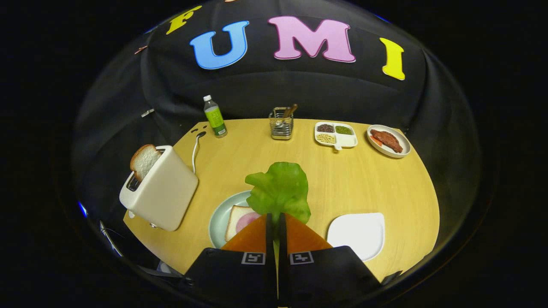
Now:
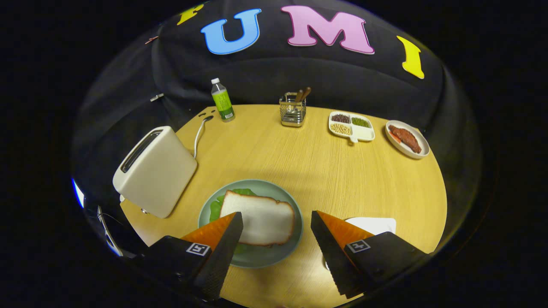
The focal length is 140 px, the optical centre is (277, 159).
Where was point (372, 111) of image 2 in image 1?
[354, 117]
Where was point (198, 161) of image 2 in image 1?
[198, 176]
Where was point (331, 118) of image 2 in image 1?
[317, 128]
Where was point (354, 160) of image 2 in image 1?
[339, 166]
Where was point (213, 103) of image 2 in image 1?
[205, 119]
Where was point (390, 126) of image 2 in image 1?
[372, 131]
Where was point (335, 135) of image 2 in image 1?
[321, 145]
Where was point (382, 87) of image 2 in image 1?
[363, 94]
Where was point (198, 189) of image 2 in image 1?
[203, 202]
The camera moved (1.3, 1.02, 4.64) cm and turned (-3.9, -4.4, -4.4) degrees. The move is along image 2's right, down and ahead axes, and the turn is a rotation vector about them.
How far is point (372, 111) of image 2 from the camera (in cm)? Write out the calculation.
Match in image 1: (354, 117)
Lens distortion: too large to triangulate
Depth by eye ≈ 52.9 cm
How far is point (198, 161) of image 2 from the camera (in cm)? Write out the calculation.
Match in image 1: (198, 176)
Lens distortion: too large to triangulate
Depth by eye ≈ 40.4 cm
